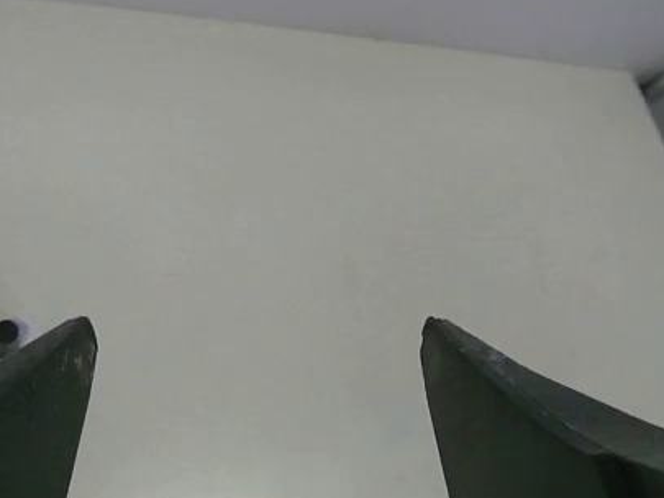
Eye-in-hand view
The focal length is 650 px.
**Question:** Compute the depth of the spot at pixel x=448, y=425 in camera coordinates. In centimetres, please. Reply in plain English.
**Answer:** About 13.3 cm.

**Question:** How far do you reckon the spot at pixel x=448, y=425 is from the spot at pixel x=176, y=418? In centimetres, please. Reply in plain English.
**Answer:** roughly 34.4 cm

**Question:** Out of the spot at pixel x=554, y=25 and the spot at pixel x=497, y=479, which is closer in? Reply in plain English.
**Answer:** The spot at pixel x=497, y=479 sits closer.

**Question:** Say the depth of the spot at pixel x=543, y=400. In centimetres, please. Reply in plain English.
**Answer:** Close to 9.8 cm.

**Question:** distance camera the spot at pixel x=146, y=349
In centimetres, please. Reply in plain English.
**Answer:** It's roughly 44.8 cm from the lens.

**Question:** Which of the two, the spot at pixel x=176, y=418 or the spot at pixel x=318, y=274, is further from the camera? Reply in plain English.
**Answer:** The farther one is the spot at pixel x=318, y=274.

